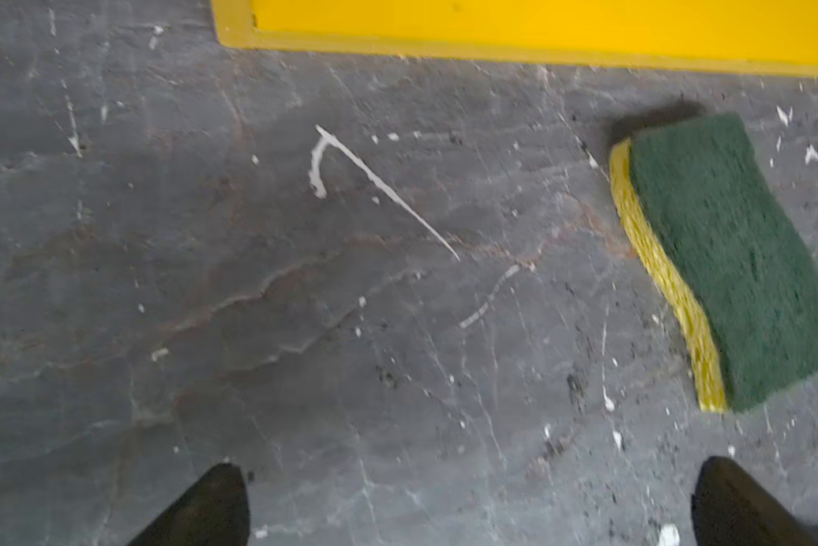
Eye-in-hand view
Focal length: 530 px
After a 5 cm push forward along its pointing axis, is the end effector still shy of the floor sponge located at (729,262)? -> Yes
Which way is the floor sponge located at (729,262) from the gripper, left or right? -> Right
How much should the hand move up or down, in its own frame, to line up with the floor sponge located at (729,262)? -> 3.1 cm down
